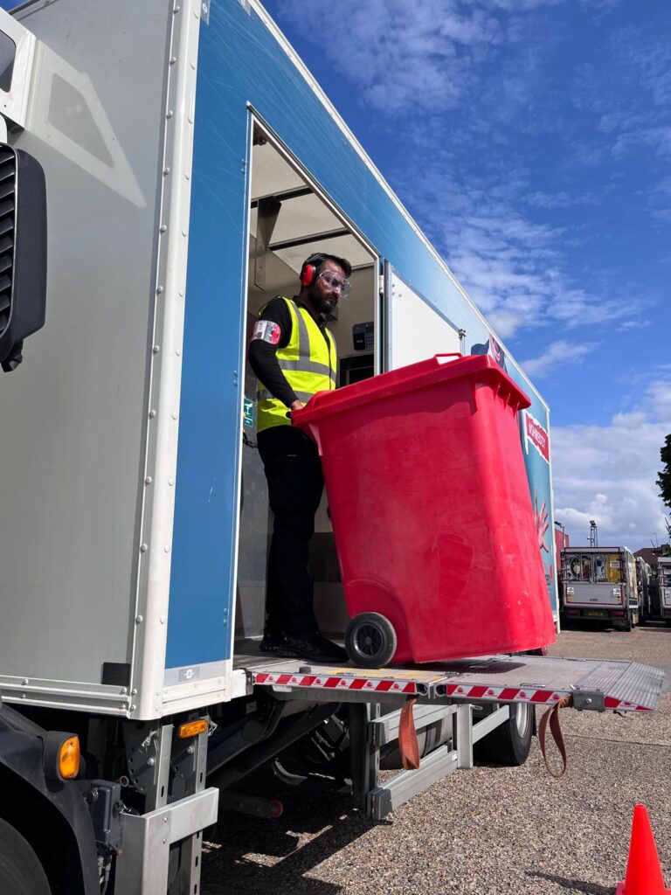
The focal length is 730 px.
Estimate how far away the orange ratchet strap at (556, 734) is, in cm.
210.1
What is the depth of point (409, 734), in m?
2.17
